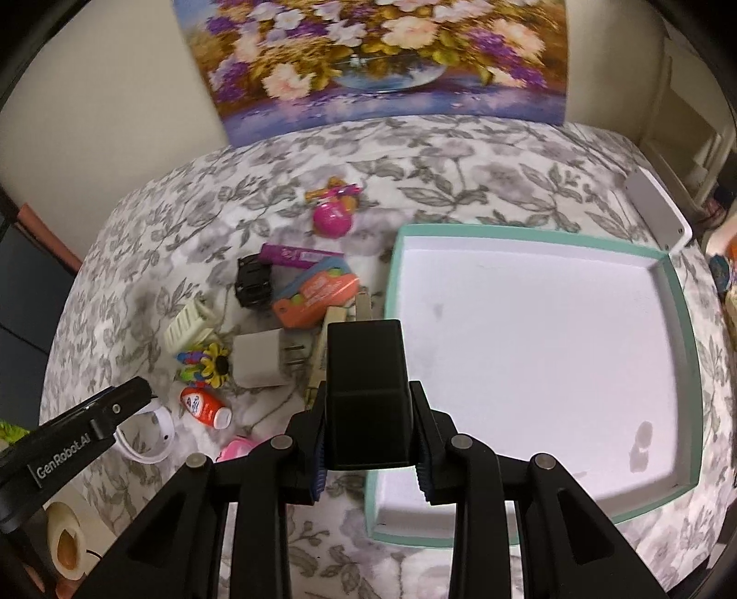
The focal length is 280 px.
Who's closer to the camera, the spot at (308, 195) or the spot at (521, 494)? the spot at (521, 494)
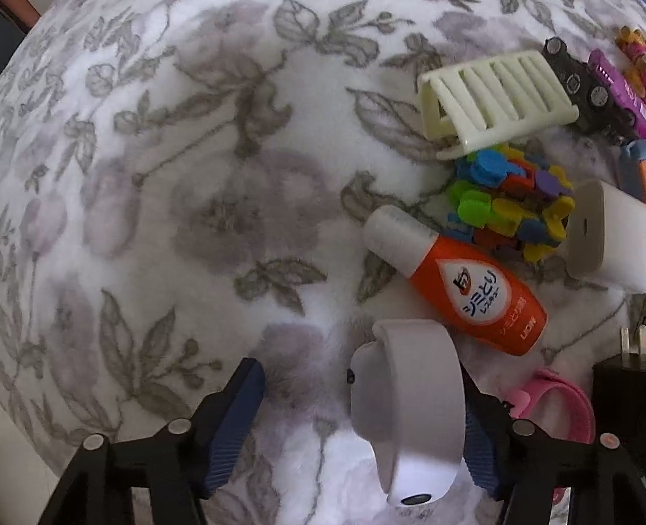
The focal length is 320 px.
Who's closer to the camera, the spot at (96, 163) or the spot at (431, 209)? the spot at (431, 209)
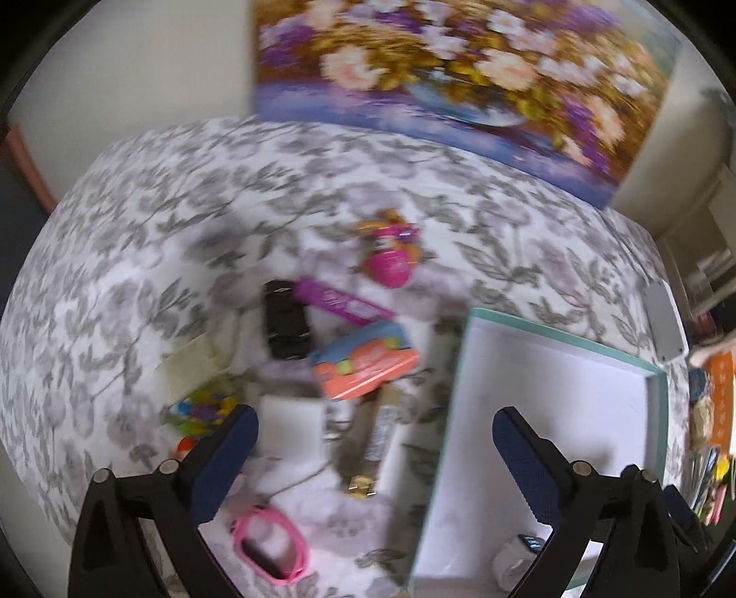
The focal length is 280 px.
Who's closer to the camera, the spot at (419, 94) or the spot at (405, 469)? the spot at (405, 469)
